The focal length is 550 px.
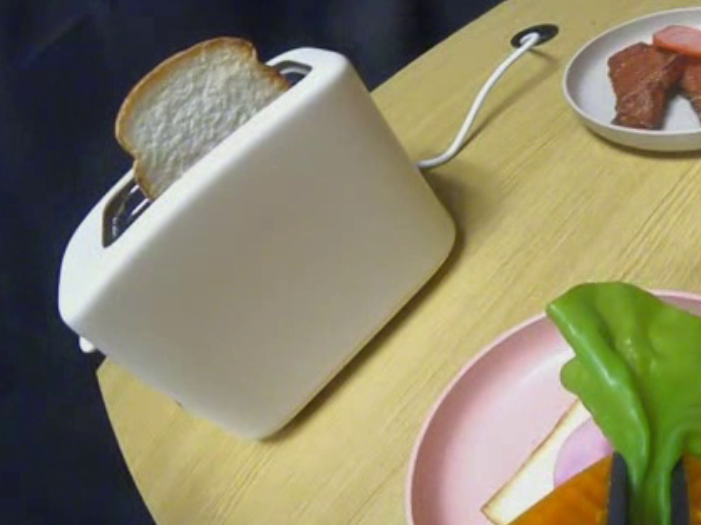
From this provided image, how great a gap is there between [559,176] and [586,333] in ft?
0.804

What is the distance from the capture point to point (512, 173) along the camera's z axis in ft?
1.290

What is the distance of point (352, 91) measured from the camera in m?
0.274

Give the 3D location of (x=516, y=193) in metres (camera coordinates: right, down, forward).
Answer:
(0.117, -0.057, 0.376)

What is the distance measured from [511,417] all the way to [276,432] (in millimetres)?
178

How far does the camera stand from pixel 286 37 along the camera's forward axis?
0.986m

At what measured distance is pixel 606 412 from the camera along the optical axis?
13.8 centimetres

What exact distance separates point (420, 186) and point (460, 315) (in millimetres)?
91

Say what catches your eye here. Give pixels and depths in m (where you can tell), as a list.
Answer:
- toaster [268, 243]: 0.283 m
- greens [680, 388]: 0.132 m
- slice [188, 109]
- pink plate [469, 435]: 0.249 m

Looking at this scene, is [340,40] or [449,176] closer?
[449,176]

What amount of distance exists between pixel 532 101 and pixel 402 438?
34.2 cm

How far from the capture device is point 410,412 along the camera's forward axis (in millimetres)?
305

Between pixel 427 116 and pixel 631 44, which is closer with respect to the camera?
pixel 631 44

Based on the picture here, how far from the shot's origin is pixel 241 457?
371 mm

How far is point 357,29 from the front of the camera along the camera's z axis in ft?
3.261

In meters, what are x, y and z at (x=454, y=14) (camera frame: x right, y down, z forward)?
(0.154, -0.547, 0.971)

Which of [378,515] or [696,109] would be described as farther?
[696,109]

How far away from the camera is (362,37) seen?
100.2 cm
